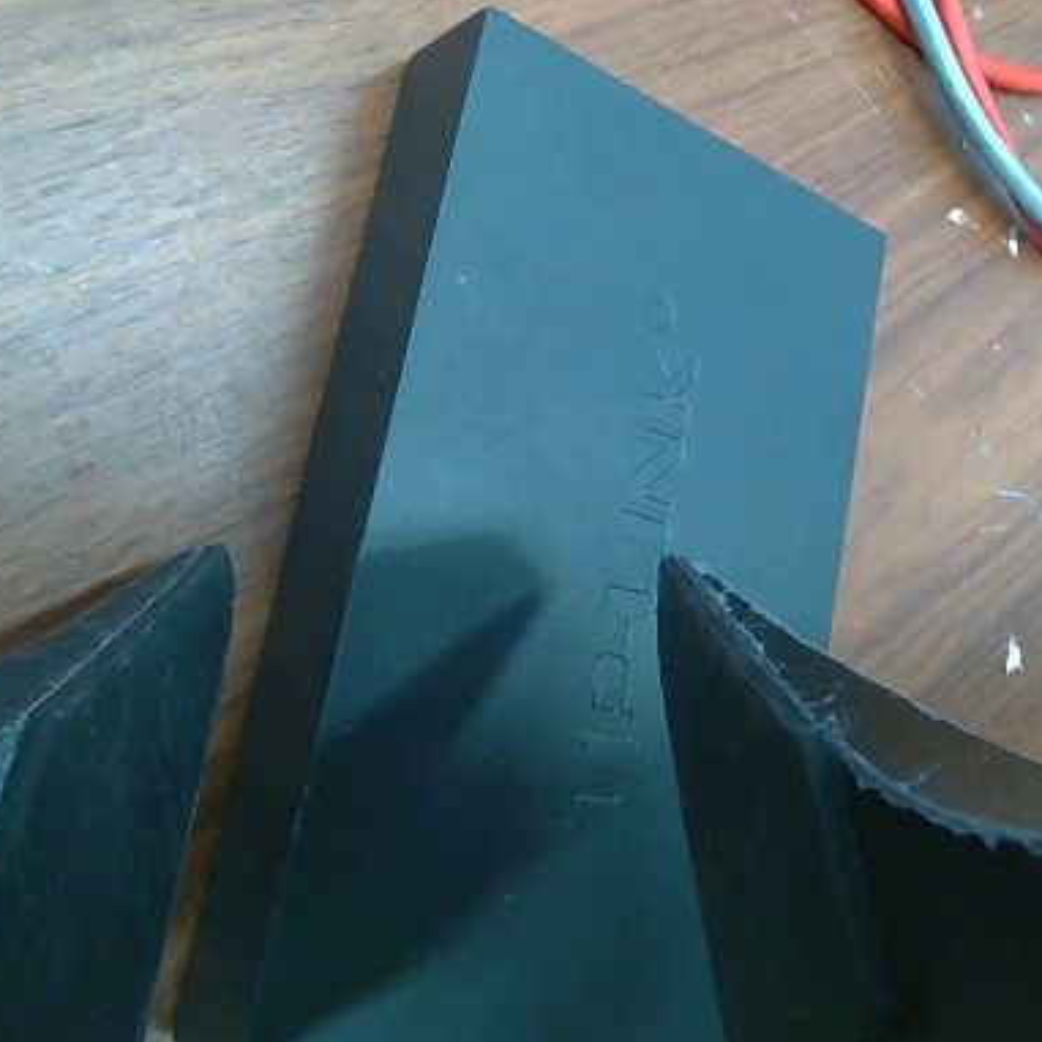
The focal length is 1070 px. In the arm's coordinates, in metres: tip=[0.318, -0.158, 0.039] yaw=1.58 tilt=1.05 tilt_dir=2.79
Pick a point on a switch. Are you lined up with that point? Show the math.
Switch: at (566, 557)
Where the gripper would land if lowered vertically: (430, 575)
Gap right in the image ≈ 0.024 m
Gap up in the image ≈ 0.003 m
Image right, in the arm's axes = (cos(yaw), sin(yaw)) = (cos(1.58), sin(1.58)) = (-0.009, 1.000)
Image up, in the arm's axes = (-sin(yaw), cos(yaw)) = (-1.000, -0.009)
Move = gap right × image right + gap up × image up = 0.024 × (-0.009, 1.000) + 0.003 × (-1.000, -0.009) = (-0.003, 0.024) m
Goal = tip + move = (0.318, -0.158) + (-0.003, 0.024) = (0.315, -0.134) m
Length of the move = √((-0.003)² + 0.024²) = 0.024 m
Lined up (within 0.02 m)? 0.024 ≥ 0.02, so no
